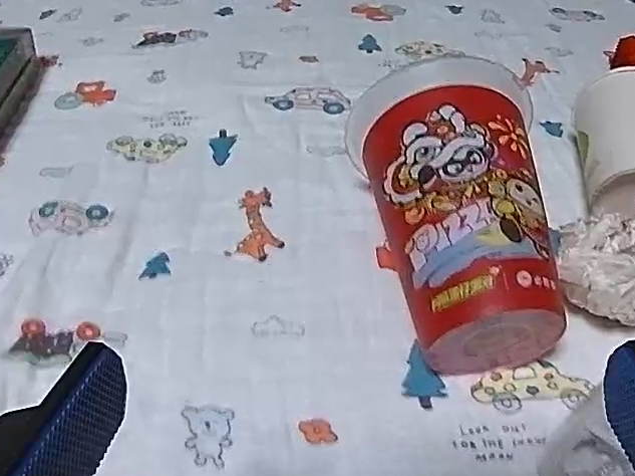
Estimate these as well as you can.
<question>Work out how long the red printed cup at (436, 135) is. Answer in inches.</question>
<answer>5.2</answer>
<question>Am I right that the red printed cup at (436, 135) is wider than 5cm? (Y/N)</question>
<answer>Y</answer>
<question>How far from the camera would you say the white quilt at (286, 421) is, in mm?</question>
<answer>224</answer>
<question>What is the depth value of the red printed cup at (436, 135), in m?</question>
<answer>0.248</answer>
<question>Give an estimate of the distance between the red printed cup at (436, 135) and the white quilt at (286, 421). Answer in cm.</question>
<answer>12.8</answer>
